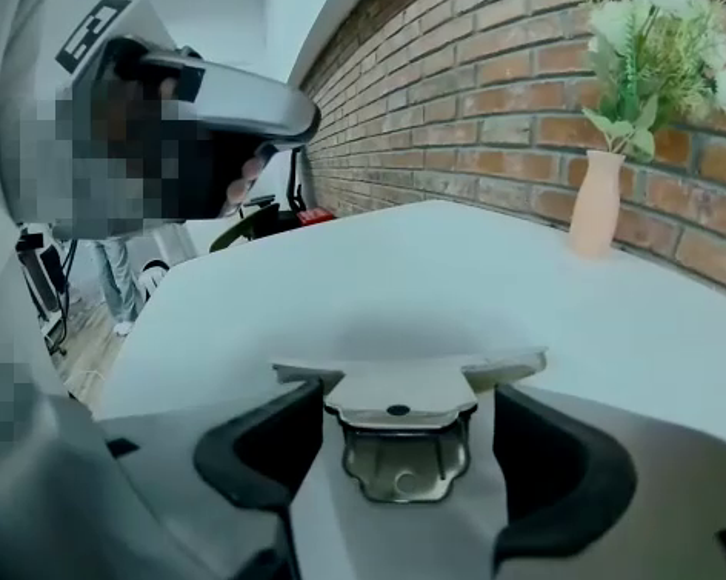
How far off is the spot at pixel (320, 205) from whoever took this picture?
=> 175.2 cm
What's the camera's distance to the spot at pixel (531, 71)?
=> 20.7 cm
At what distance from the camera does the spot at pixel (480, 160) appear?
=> 37.6 cm
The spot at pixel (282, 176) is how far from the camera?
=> 226.9 cm
